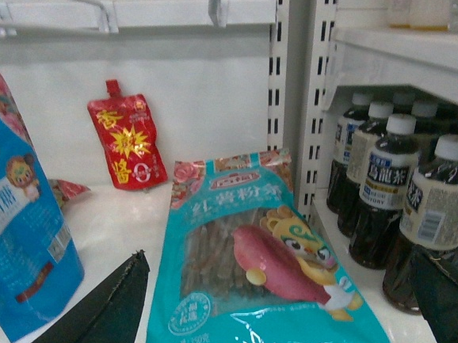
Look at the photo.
Give your best guess for how wide the red pouch at <122, 119> is.
[1] 0.088m [2] 0.042m
1
What's the span of the red pouch at <122, 119> along its longest direction?
[1] 0.248m [2] 0.173m
2
How far off is the red pouch at <122, 119> from whoever took this picture?
[1] 0.885m [2] 0.276m [3] 0.495m
3
Report the depth value at the teal snack bag at <253, 297>.
[1] 0.281m [2] 0.129m
1
